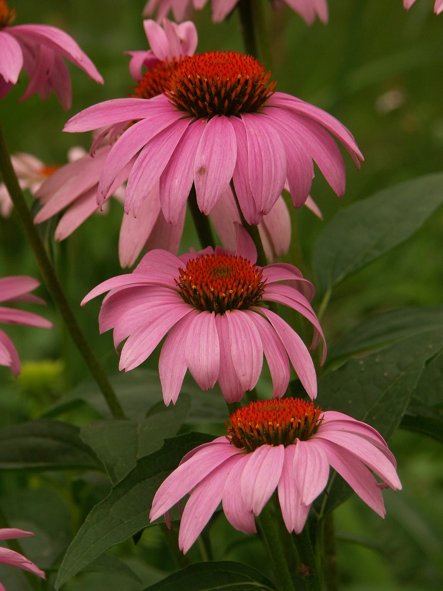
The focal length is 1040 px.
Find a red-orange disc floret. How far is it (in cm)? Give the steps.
Location: (219, 84)
Edge pixels: (164, 92), (275, 83)
Size in pixels = sqrt((275 - 164)^2 + (92 - 83)^2) = 111 px
Real size ≈ 3.6 cm
Distance = focal length * real size / size in pixels = 1040 * 3.6 / 111 = 33.7 cm
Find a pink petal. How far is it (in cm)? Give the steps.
Location: (214, 161)
Edge pixels: (206, 213), (222, 115)
Size in pixels = sqrt((222 - 206)^2 + (213 - 115)^2) = 99 px
Real size ≈ 3.0 cm
Distance = focal length * real size / size in pixels = 1040 * 3.0 / 99 = 31.5 cm
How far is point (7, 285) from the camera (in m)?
0.406
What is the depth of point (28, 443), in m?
0.392
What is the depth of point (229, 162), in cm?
31.0
